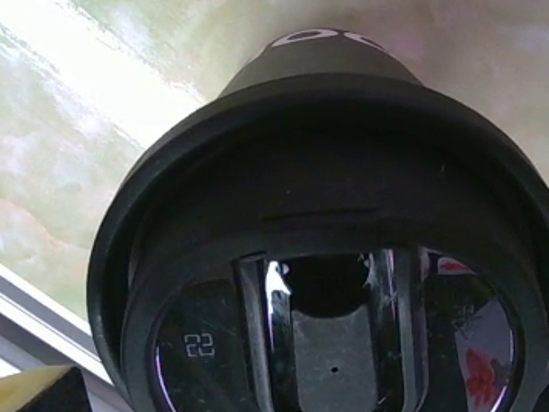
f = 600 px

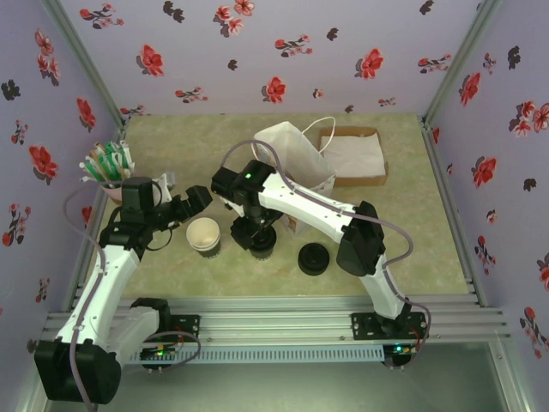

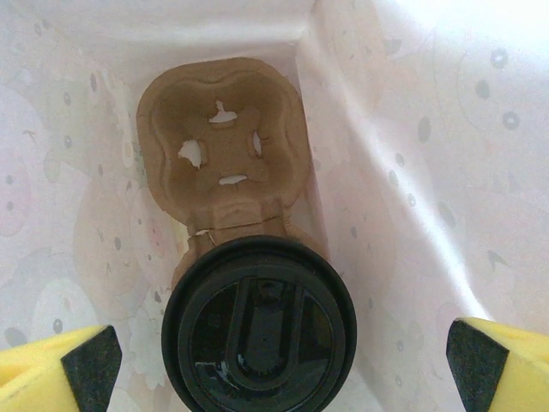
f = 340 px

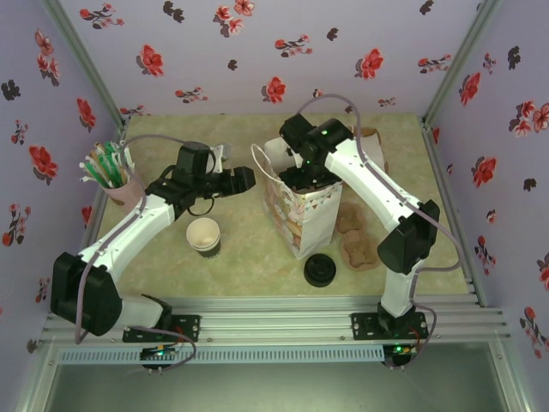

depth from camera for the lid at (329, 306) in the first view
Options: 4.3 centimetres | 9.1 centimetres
9.1 centimetres
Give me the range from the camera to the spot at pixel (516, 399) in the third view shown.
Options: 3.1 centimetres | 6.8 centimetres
6.8 centimetres
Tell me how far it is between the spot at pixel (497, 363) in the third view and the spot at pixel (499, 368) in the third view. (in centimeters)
0.1 centimetres.
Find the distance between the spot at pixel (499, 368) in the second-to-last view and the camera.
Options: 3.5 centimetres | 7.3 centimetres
7.3 centimetres
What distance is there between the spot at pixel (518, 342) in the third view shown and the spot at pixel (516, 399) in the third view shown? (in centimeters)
1.2 centimetres.
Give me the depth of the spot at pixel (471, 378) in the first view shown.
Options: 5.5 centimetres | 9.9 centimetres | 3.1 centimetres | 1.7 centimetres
9.9 centimetres
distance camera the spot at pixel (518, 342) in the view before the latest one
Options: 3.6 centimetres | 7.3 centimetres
7.3 centimetres
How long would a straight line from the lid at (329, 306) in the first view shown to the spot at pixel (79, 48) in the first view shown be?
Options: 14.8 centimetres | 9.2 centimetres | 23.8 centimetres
14.8 centimetres
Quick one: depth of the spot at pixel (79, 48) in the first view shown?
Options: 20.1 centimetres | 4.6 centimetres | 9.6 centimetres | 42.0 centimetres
20.1 centimetres
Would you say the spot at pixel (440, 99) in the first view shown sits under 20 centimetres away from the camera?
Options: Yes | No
Yes
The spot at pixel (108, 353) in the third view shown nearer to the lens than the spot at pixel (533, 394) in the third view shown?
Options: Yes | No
No
